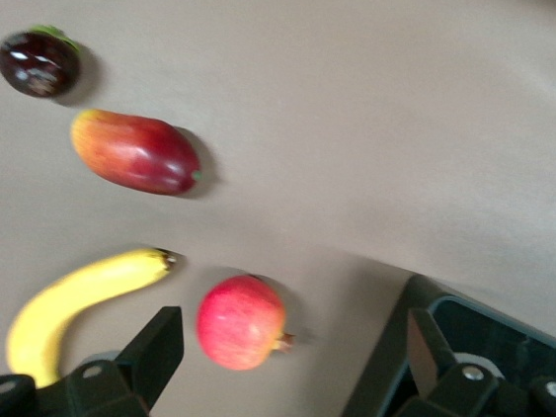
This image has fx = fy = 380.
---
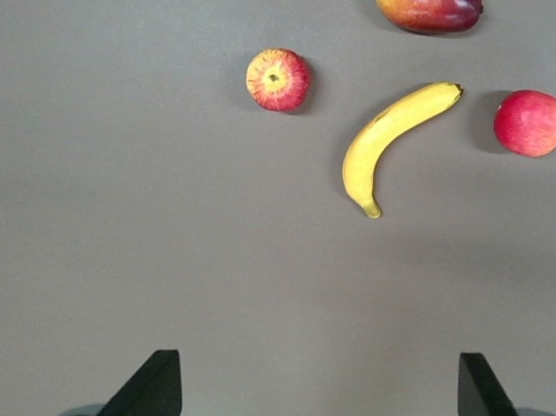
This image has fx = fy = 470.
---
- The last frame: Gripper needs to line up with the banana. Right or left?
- Right.
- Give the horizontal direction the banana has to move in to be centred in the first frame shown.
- Right.
